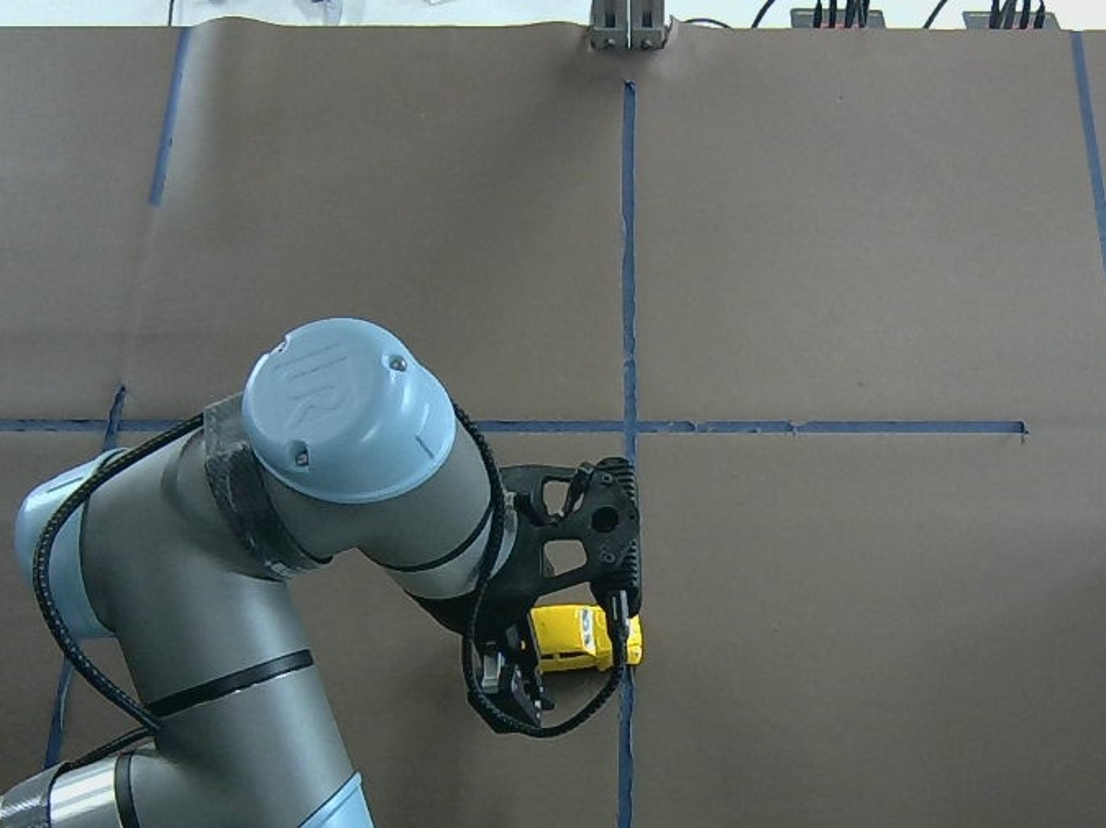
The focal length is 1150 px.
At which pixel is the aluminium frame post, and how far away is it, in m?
(627, 12), 0.990 m
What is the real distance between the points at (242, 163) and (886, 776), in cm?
73.3
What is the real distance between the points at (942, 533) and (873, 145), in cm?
36.5
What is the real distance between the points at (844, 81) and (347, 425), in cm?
73.9
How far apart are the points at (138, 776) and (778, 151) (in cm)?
74.5
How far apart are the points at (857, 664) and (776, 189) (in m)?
0.42
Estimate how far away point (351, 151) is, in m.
0.99
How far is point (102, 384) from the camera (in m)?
0.90
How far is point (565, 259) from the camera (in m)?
0.95
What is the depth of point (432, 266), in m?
0.95
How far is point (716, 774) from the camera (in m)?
0.80
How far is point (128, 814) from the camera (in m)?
0.48
